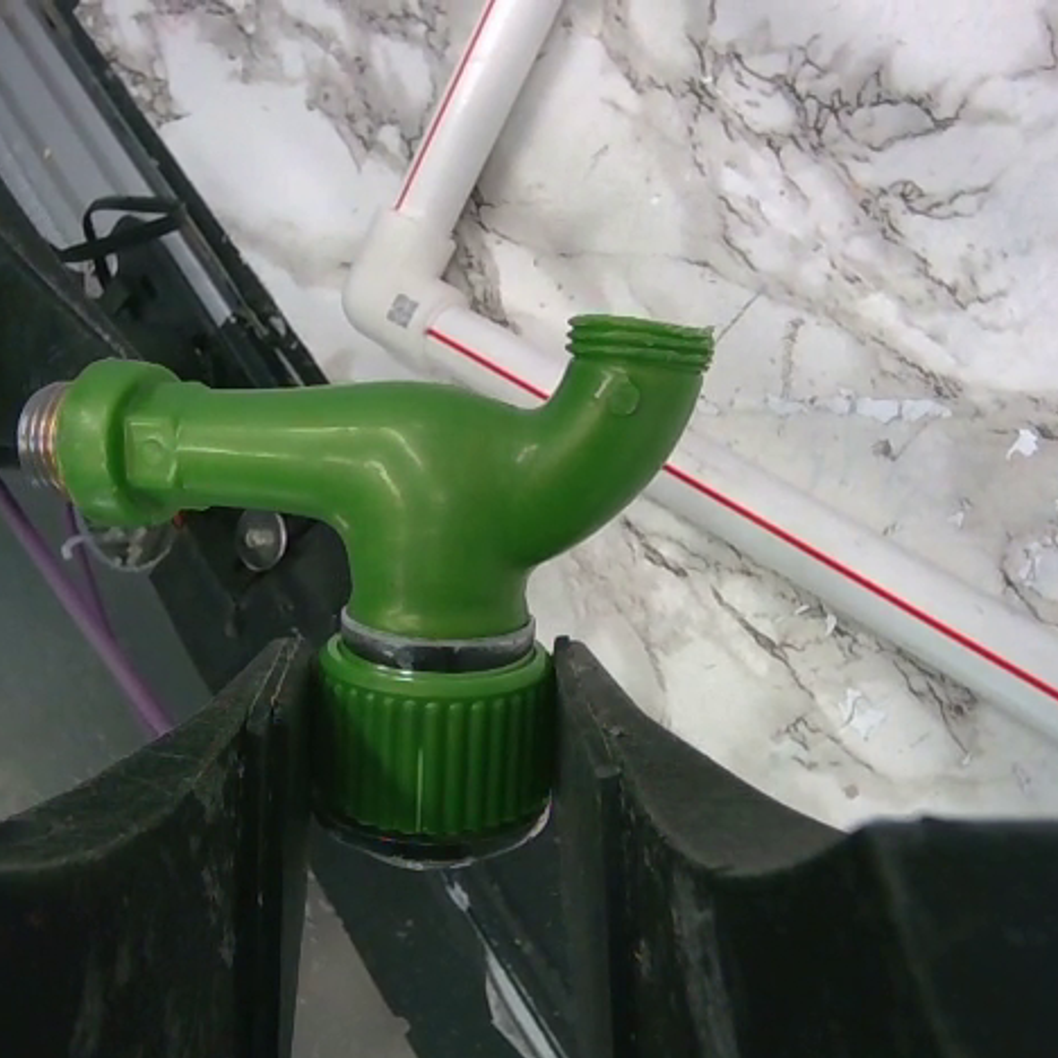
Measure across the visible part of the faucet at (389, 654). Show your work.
True size ≈ 6.8 cm
Edge pixels: (365, 384), (408, 861)
Apparent size = √((408 - 365)² + (861 - 384)²) = 479 px
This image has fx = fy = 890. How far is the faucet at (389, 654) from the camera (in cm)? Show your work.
Distance from the camera = focal length · true size / apparent size = 890 · 6.8 / 479 = 12.6 cm
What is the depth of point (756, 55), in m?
0.29
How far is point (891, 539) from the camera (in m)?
0.28
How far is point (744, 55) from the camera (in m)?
0.30
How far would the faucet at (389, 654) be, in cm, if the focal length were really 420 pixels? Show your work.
Distance from the camera = focal length · true size / apparent size = 420 · 6.8 / 479 = 6.0 cm
